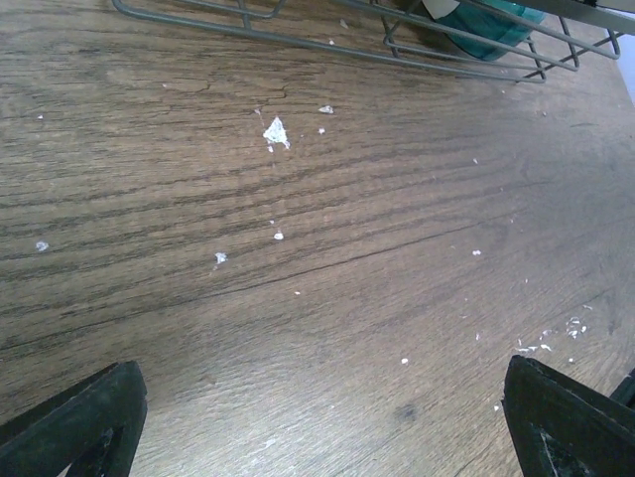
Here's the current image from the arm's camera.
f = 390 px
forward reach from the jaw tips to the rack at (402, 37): 26.6 centimetres.
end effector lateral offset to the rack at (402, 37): Right 6.2 centimetres.
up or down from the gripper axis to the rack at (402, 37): Up.
